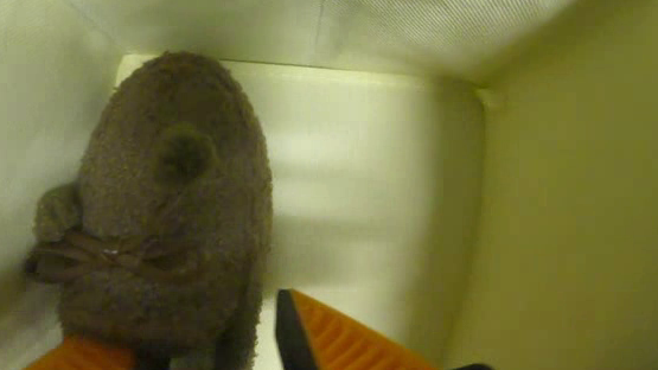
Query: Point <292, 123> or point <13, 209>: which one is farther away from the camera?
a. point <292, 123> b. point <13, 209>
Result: a
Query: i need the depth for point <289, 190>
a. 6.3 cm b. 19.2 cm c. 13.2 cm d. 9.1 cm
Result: b
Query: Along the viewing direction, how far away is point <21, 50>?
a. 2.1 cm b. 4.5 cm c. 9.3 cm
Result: c
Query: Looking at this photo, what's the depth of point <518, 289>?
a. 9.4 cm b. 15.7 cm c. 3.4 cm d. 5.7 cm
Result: b
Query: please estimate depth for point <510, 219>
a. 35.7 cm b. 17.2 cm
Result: b
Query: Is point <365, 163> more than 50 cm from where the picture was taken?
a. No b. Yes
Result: a
